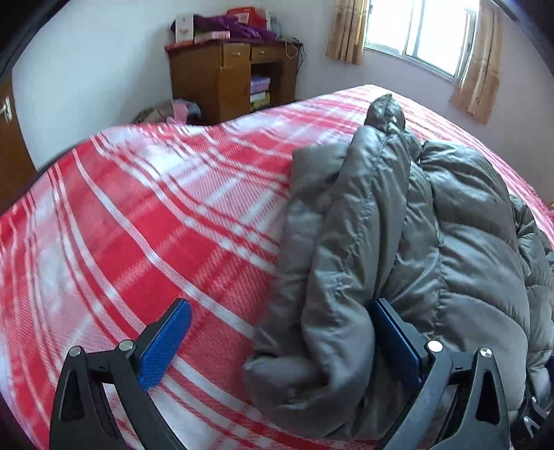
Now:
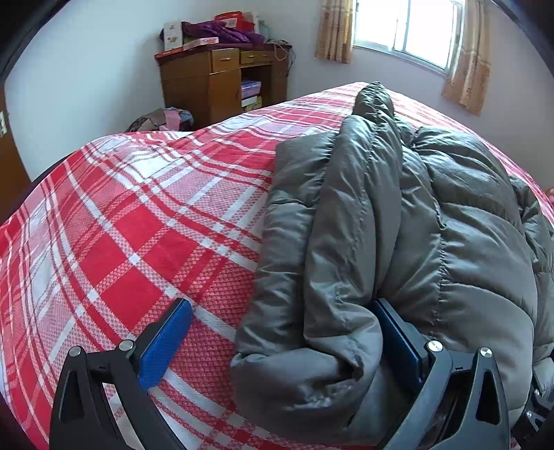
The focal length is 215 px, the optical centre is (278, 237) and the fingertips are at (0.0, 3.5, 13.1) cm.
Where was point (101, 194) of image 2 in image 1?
[115, 188]
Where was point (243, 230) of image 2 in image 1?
[262, 233]
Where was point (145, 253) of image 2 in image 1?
[164, 251]
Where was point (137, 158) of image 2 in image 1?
[152, 153]
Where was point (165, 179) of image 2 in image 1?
[182, 177]
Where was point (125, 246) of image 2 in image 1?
[143, 244]
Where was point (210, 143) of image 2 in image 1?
[225, 141]
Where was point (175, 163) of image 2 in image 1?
[190, 161]
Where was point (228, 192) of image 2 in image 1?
[246, 194]
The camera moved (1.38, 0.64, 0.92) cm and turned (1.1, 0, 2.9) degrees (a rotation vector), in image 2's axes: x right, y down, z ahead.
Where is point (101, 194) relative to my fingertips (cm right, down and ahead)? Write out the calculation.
Same point in image 1: (115, 188)
Lens distortion: too large to triangulate
Estimated depth ≈ 17.5 cm
Right of the camera ≈ -19.9 cm
Down from the camera ≈ -4.8 cm
Offset = (right, down, depth) - fingertips = (-19.9, -4.8, 17.5) - (0.0, 3.5, 13.1) = (-19.9, -8.3, 4.4) cm
Is that point where the fingertips would close? no
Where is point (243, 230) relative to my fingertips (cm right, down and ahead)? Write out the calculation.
Same point in image 1: (262, 233)
Lens distortion: small
With the camera's turn undone = (262, 233) rotated by (-1.1, 0, -2.9) degrees = (262, 238)
Shift in x = 262 - 243 = 19 px
Pixels from centre = 262 - 278 = -16 px
Depth = (focal length · move right - pixels from centre · move ahead) / shift = (215 · 1.38 - (-16) · 0.92) / 19 = (296.7 - (-14.72)) / 19 = 311.42 / 19 = 16.4 cm
Right of the camera = (x - centre x) · depth / focal length = (243 - 278) · 16.4 / 215 = -2.7 cm
Down from the camera = (y - centre y) · depth / focal length = (230 - 237) · 16.4 / 215 = -0.5 cm
Offset = (right, down, depth) - fingertips = (-2.7, -0.5, 16.4) - (0.0, 3.5, 13.1) = (-2.7, -4.0, 3.3) cm
Is that point where the fingertips would close? no
